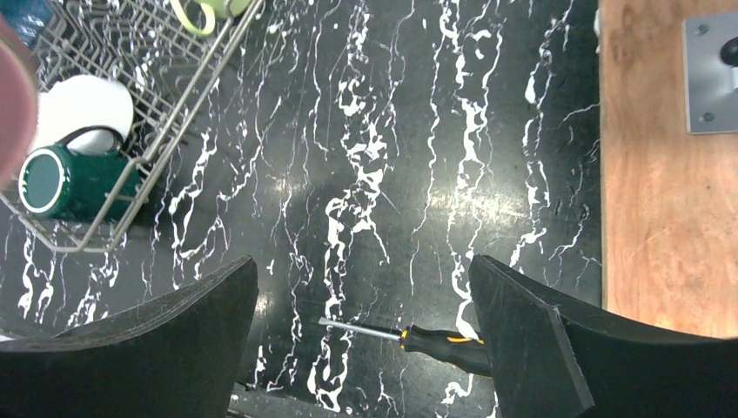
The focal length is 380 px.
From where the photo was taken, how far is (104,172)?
434 millimetres

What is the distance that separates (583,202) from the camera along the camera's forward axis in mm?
335

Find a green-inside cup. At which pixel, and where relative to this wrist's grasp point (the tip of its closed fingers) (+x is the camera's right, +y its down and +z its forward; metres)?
(61, 183), offset (-0.318, -0.049, 0.245)

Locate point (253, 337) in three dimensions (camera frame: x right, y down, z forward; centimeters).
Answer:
(-12.9, 13.8, 41.8)

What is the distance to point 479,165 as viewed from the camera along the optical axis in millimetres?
366

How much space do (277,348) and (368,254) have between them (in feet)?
0.475

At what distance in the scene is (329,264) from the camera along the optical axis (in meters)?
0.400

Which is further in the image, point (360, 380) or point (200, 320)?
point (360, 380)

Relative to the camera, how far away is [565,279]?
33.3 centimetres

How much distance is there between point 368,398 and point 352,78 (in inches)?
13.19

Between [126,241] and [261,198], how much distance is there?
0.677 ft

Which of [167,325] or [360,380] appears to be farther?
[360,380]

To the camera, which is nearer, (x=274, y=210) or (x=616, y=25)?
(x=616, y=25)

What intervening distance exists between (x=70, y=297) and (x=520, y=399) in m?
0.605

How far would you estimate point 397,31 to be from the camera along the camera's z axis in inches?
16.00

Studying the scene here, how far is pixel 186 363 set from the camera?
90 mm

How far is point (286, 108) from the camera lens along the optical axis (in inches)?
17.20

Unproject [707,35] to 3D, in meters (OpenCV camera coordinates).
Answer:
(0.279, -0.147, 0.309)
